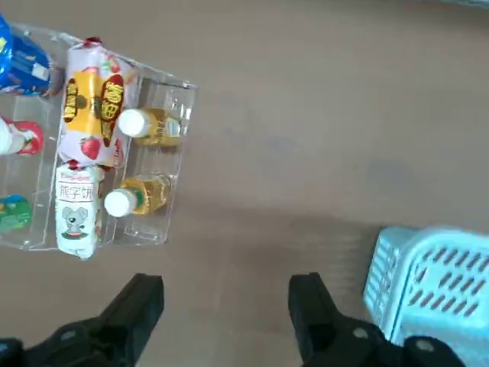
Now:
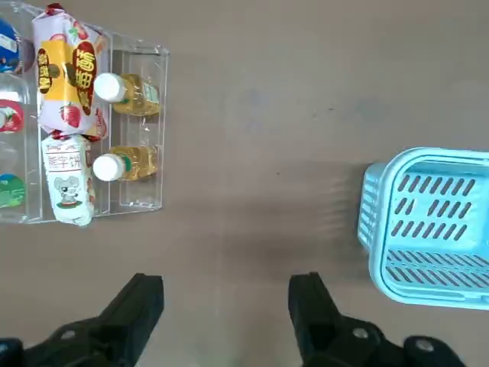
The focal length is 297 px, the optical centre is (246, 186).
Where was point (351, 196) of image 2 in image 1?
[361, 257]
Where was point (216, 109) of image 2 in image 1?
[236, 150]
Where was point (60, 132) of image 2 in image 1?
[77, 163]
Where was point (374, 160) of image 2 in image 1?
[390, 224]
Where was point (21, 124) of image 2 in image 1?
[40, 148]
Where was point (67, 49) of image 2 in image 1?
[98, 81]
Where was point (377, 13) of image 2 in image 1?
[411, 77]
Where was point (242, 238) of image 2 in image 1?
[244, 283]
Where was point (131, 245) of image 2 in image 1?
[129, 274]
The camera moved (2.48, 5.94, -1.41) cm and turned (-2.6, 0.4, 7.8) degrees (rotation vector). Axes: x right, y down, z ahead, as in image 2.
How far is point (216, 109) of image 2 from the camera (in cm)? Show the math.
Match in image 1: (236, 150)
Lens distortion: small
With the camera's turn undone = (236, 150) rotated by (2.6, -0.4, -7.8) degrees = (228, 138)
Parallax in y = 138 - 109 = 29 px
Pixels from centre = 138 - 186 = -48 px
Depth = (focal length · move down - pixels from centre · move ahead) / parallax = (297 · 5.94 - (-48) · (-1.41)) / 29 = (1764.18 - 67.68) / 29 = 1696.5 / 29 = 58.5 cm
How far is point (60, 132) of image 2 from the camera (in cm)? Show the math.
Match in image 1: (77, 163)
Lens distortion: small
With the camera's turn undone = (77, 163) rotated by (2.6, -0.4, -7.8) degrees = (71, 173)
Parallax in y = 173 - 132 = 41 px
Pixels from centre = 173 - 186 = -13 px
Depth = (focal length · move down - pixels from centre · move ahead) / parallax = (297 · 5.94 - (-13) · (-1.41)) / 41 = (1764.18 - 18.33) / 41 = 1745.85 / 41 = 42.6 cm
